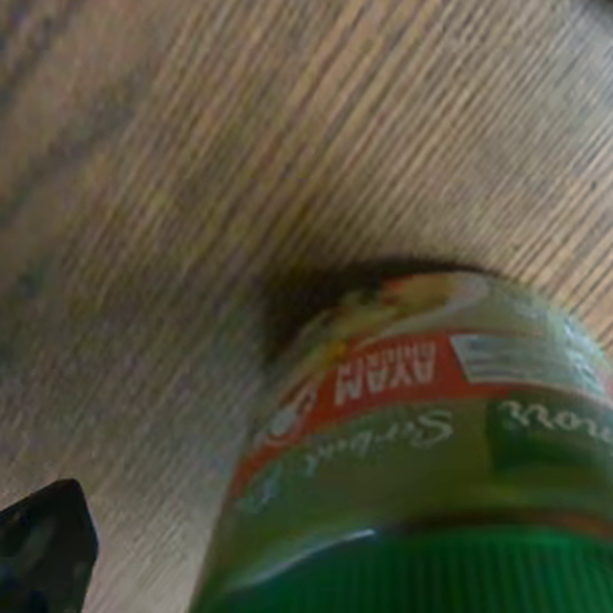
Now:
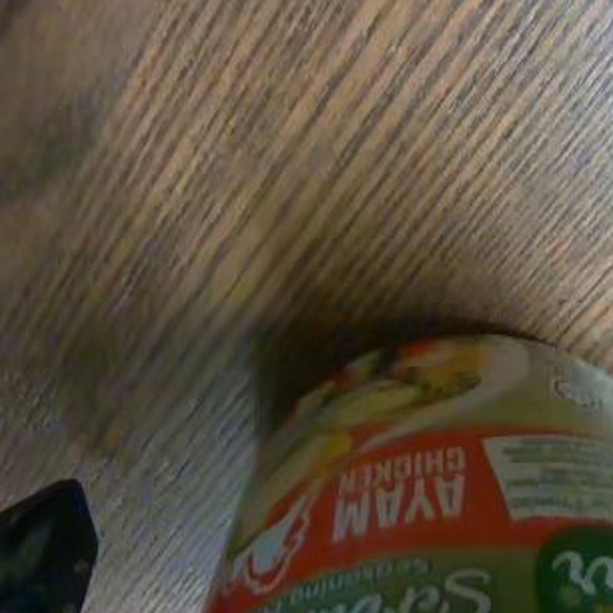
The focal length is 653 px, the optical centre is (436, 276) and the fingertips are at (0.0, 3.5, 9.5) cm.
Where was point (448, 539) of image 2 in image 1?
[422, 395]
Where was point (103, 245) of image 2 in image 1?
[139, 200]
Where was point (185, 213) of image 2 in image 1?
[207, 173]
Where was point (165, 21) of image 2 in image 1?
[191, 16]
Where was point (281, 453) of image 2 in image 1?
[285, 366]
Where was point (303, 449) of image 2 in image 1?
[308, 356]
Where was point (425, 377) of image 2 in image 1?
[404, 300]
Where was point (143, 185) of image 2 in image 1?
[173, 149]
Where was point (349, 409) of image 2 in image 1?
[343, 325]
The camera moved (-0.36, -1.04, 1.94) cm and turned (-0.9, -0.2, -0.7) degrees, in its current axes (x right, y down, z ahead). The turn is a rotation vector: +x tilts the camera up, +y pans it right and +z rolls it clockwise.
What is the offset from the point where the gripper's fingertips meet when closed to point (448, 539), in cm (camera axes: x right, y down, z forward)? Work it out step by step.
Match in image 1: (422, 395)
Lens distortion: small
With the camera's turn undone = (422, 395) rotated by (0.9, 0.2, 0.7) degrees = (423, 384)
Parallax in y = 384 - 539 = -155 px
Pixels from centre = 384 - 276 = 108 px
Depth = (focal length × move down - pixels from centre × move ahead) / parallax = (653 × (-1.04) - 108 × 1.94) / (-155) = (-679.12 - 209.52) / (-155) = -888.64 / (-155) = 5.7 cm
Right of the camera = (x - centre x) × depth / focal length = (448 - 436) × 5.7 / 653 = 0.1 cm
Down from the camera = (y - centre y) × depth / focal length = (539 - 276) × 5.7 / 653 = 2.3 cm
From the fingertips = (right, down, depth) - fingertips = (0.1, 2.3, 5.7) - (0.0, 3.5, 9.5) = (0.1, -1.2, -3.8) cm
If I closed now, would that point be between the fingertips? no
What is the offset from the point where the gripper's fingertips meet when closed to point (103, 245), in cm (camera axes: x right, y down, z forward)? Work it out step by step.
Match in image 1: (139, 200)
Lens distortion: small
With the camera's turn undone = (139, 200) rotated by (0.9, 0.2, 0.7) degrees = (142, 186)
Parallax in y = 186 - 245 = -59 px
Pixels from centre = 186 - 276 = -90 px
Depth = (focal length × move down - pixels from centre × move ahead) / parallax = (653 × (-1.04) - (-90) × 1.94) / (-59) = (-679.12 - (-174.6)) / (-59) = -504.52 / (-59) = 8.6 cm
Right of the camera = (x - centre x) × depth / focal length = (103 - 436) × 8.6 / 653 = -4.4 cm
Down from the camera = (y - centre y) × depth / focal length = (245 - 276) × 8.6 / 653 = -0.4 cm
From the fingertips = (right, down, depth) - fingertips = (-4.4, -0.4, 8.6) - (0.0, 3.5, 9.5) = (-4.4, -3.9, -0.9) cm
If I closed now, would that point be between the fingertips? no
